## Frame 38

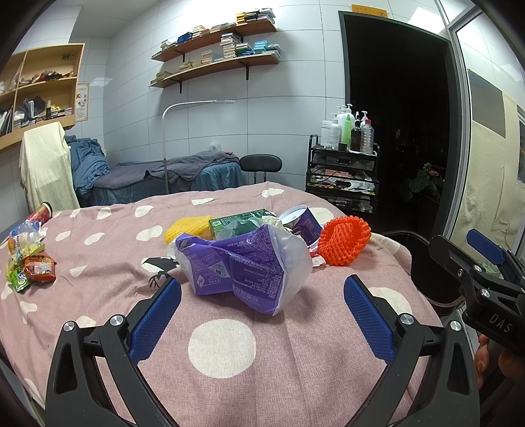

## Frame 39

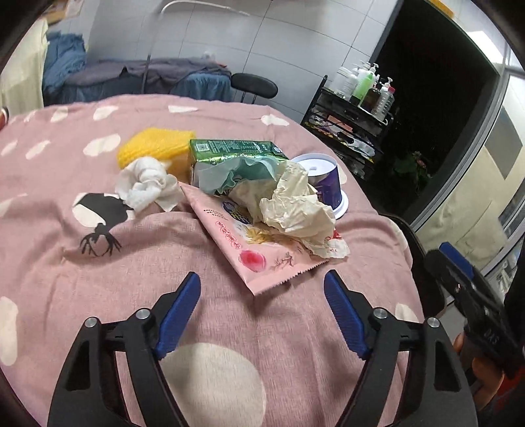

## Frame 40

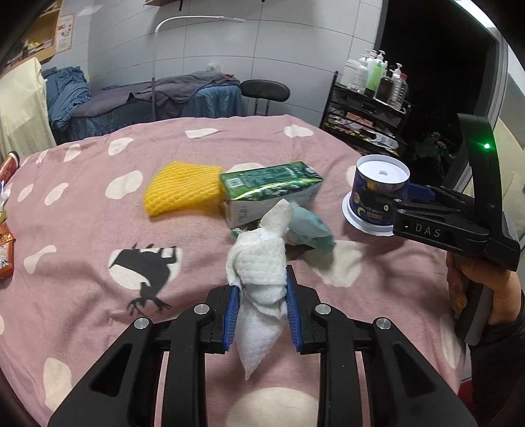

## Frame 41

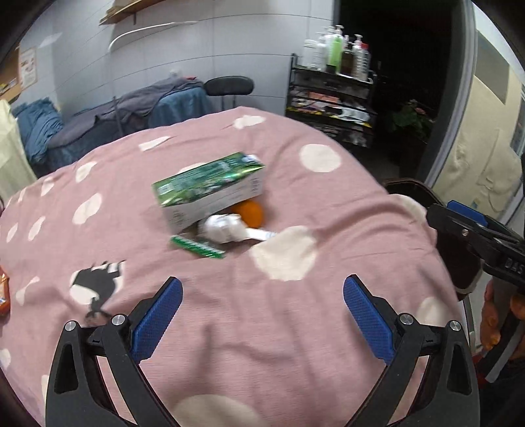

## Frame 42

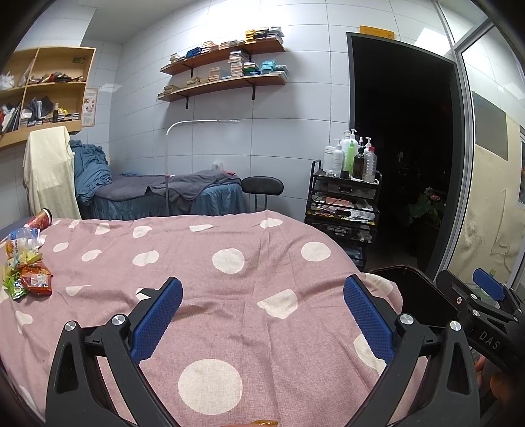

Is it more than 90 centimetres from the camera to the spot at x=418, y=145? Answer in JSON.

{"answer": true}

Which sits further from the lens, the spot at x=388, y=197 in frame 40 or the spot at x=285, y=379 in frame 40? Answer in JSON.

{"answer": "spot at x=388, y=197 in frame 40"}

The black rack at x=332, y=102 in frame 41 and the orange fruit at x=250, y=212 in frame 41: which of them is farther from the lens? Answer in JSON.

{"answer": "black rack"}

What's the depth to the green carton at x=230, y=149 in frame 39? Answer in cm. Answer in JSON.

{"answer_cm": 21.5}

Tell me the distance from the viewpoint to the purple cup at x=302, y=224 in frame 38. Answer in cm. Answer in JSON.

{"answer_cm": 33.2}

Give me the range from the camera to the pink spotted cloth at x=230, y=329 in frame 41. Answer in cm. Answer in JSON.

{"answer_cm": 12.8}

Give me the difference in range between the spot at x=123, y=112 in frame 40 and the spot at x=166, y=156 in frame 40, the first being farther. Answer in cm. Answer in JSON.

{"answer_cm": 43.4}

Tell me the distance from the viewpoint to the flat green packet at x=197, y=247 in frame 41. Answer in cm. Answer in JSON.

{"answer_cm": 19.9}

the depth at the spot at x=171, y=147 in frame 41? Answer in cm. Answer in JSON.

{"answer_cm": 31.7}

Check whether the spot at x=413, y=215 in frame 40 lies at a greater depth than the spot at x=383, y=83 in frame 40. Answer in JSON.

{"answer": false}

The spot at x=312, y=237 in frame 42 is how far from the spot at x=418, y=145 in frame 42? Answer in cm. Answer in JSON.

{"answer_cm": 301.2}

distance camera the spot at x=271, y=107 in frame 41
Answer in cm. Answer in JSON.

{"answer_cm": 120.5}

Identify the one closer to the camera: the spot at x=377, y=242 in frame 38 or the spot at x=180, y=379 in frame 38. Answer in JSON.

{"answer": "spot at x=180, y=379 in frame 38"}

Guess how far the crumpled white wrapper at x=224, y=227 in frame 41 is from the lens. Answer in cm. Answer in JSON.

{"answer_cm": 19.8}

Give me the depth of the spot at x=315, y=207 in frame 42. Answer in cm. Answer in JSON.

{"answer_cm": 90.6}

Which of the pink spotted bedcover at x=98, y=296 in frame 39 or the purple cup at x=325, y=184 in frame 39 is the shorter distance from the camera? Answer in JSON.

{"answer": "pink spotted bedcover"}

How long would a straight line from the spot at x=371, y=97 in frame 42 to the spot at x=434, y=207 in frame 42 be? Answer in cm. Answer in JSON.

{"answer_cm": 170.8}

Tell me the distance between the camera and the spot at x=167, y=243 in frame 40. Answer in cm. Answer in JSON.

{"answer_cm": 18.8}

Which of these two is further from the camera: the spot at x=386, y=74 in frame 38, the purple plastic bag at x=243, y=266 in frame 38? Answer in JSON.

{"answer": "spot at x=386, y=74 in frame 38"}

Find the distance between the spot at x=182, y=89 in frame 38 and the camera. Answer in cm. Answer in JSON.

{"answer_cm": 148.8}

